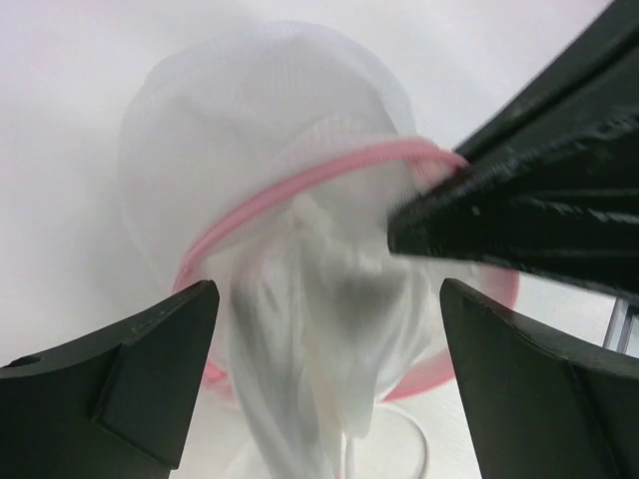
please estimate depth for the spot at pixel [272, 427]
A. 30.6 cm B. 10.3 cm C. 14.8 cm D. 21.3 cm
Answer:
C
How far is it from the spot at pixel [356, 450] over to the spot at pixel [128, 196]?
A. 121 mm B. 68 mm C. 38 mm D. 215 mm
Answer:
D
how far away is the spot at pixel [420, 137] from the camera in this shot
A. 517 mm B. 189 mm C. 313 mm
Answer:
C
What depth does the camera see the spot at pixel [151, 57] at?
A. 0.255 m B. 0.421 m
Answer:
A
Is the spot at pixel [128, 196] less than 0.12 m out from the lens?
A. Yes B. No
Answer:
B
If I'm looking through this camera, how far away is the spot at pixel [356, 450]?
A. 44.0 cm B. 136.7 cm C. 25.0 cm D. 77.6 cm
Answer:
C
